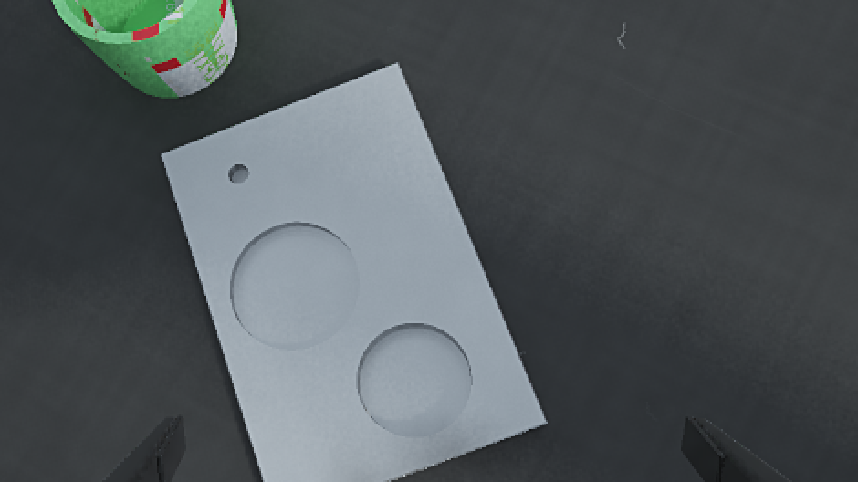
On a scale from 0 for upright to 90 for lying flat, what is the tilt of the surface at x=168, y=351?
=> 90 degrees.
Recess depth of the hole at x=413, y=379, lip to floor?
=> 9 millimetres.
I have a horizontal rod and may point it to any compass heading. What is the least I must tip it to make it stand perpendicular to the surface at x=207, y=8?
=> 2 degrees.
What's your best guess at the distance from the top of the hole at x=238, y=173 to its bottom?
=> 4 millimetres.
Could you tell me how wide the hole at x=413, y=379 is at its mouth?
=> 38 millimetres.
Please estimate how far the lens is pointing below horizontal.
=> 72 degrees.
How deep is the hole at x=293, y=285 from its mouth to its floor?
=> 4 millimetres.
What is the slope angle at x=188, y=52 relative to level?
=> 86 degrees.
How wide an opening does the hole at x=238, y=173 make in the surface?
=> 8 millimetres.
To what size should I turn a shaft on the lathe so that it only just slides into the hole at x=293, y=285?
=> 46 millimetres.
